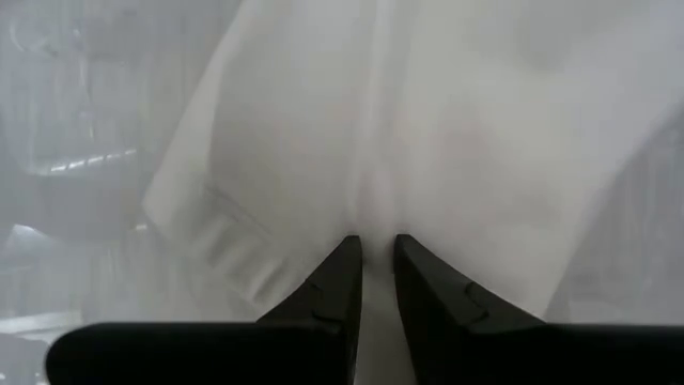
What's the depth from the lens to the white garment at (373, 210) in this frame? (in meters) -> 0.11 m
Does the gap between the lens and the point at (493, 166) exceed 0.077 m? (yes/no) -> yes
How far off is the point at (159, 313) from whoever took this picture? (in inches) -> 5 in
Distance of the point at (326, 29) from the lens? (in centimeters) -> 11 cm
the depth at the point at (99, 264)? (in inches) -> 5 in
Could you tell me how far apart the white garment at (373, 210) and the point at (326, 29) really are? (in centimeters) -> 6 cm
